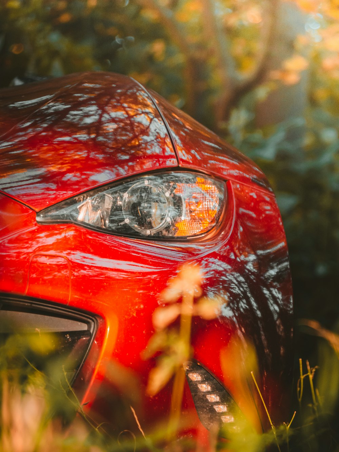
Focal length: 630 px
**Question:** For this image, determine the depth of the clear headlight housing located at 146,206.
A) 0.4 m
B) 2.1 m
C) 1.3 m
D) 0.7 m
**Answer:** C) 1.3 m

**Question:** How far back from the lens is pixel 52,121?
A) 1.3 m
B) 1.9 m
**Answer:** A) 1.3 m

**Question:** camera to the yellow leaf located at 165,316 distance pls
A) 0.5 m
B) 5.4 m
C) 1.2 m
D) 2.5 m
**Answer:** C) 1.2 m

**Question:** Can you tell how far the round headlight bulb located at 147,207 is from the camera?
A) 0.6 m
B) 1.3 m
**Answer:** B) 1.3 m

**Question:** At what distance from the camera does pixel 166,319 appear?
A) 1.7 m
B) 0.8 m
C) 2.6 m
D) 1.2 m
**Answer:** D) 1.2 m

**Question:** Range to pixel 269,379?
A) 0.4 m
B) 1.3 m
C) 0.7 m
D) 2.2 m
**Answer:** B) 1.3 m

